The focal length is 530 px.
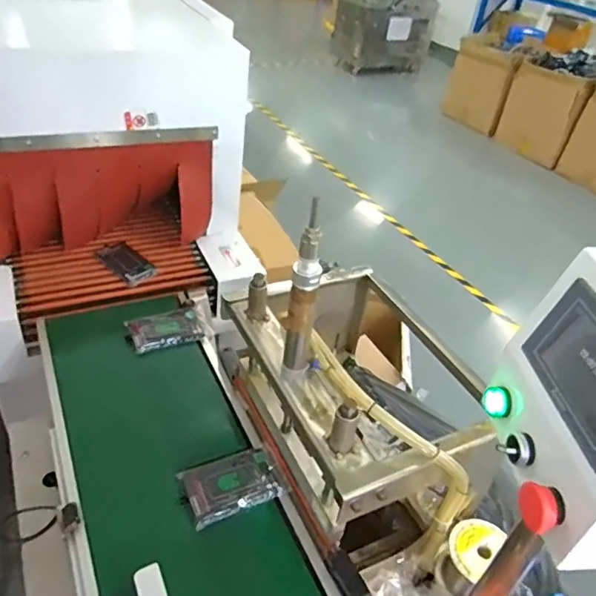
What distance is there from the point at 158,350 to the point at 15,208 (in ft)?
1.387

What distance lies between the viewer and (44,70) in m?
0.943

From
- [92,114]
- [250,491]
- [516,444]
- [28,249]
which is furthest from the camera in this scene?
[28,249]

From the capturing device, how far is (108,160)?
1086mm

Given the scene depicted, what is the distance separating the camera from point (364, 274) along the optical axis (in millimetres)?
915

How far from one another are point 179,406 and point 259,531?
0.258m

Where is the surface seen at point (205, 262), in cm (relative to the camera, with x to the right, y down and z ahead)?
(-21.6, -8.4, 123.7)

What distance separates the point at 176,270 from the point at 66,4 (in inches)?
26.52

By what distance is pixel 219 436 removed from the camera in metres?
0.876

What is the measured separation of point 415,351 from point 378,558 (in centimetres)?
131.2

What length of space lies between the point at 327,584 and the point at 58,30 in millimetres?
1297

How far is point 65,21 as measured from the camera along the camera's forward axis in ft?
4.080

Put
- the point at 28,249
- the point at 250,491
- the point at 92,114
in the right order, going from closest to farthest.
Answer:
the point at 250,491
the point at 92,114
the point at 28,249

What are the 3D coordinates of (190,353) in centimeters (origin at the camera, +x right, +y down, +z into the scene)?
(-20.1, 10.5, 99.3)

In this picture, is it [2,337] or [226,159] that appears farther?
[226,159]

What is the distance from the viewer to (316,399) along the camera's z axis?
2.258 feet

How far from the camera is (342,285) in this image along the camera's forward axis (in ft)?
3.143

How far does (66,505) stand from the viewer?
2.407ft

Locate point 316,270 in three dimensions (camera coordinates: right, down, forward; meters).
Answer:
(0.022, -0.033, 0.619)

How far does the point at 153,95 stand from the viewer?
3.466 ft

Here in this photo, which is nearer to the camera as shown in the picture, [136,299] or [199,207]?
[136,299]

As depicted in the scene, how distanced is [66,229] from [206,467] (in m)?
0.639

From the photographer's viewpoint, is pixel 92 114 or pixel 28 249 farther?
pixel 28 249
